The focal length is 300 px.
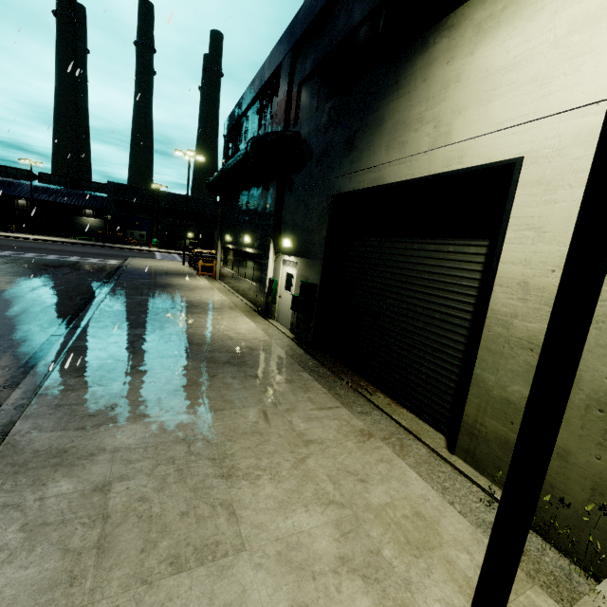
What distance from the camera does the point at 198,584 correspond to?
255 cm

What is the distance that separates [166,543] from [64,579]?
757 mm

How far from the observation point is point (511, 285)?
422 cm

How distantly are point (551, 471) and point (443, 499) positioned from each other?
1.28m

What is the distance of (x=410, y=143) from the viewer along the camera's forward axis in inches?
236

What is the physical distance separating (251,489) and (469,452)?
3.35 m

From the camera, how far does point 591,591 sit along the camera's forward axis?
2.92m

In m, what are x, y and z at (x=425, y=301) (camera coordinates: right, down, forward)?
(2.37, -0.05, 5.91)

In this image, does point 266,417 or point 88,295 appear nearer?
point 266,417

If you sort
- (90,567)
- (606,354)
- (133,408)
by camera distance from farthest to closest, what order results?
1. (133,408)
2. (606,354)
3. (90,567)

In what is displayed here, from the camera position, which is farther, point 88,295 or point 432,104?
point 88,295

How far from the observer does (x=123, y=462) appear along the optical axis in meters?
3.77

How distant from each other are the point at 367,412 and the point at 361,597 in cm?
355

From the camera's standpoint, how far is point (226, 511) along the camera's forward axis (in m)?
3.27

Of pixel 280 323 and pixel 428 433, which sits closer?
pixel 428 433

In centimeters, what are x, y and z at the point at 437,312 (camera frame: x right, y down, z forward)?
(250, 17, 565)

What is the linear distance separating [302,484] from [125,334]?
675 cm

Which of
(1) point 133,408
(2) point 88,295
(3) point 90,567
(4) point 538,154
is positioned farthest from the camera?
(2) point 88,295

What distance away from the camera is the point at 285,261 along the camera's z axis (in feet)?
38.0

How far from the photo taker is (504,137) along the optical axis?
438cm

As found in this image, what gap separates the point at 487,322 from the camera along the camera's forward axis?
450 cm

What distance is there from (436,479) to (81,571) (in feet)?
13.9

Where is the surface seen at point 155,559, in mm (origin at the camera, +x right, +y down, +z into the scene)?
(-1325, 2281, 2709)
